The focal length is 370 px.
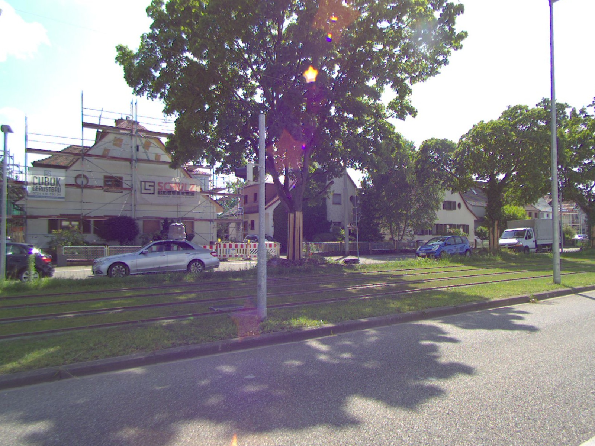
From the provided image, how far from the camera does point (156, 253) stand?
13.8 m

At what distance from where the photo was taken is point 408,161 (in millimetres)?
31513

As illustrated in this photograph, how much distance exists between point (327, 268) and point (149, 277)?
709 cm

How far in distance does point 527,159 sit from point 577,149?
39.4 ft

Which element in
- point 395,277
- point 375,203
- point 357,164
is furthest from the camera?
point 375,203

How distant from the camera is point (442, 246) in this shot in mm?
21534

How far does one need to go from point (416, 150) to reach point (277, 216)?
12494mm

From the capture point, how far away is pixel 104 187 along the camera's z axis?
25.1 meters

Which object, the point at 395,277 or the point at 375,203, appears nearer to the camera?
the point at 395,277

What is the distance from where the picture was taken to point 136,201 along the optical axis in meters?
26.2

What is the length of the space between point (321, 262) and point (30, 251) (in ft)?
36.3

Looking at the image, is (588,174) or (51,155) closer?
(51,155)

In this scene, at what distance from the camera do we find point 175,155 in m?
19.6

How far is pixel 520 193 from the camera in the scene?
27787 millimetres

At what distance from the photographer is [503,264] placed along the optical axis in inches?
700

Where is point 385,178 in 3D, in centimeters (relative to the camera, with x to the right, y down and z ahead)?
(766, -375, 3247)

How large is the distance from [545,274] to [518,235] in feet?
55.5

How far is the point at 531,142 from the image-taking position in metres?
22.6

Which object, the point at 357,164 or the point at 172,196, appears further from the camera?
the point at 172,196

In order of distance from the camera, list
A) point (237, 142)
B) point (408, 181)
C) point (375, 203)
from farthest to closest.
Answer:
point (375, 203), point (408, 181), point (237, 142)

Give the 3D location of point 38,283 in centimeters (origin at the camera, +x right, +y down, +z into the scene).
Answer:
(-756, 170, 1038)

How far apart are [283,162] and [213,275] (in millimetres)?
8303

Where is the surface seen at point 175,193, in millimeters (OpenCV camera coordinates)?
(-9071, -2108, 26758)
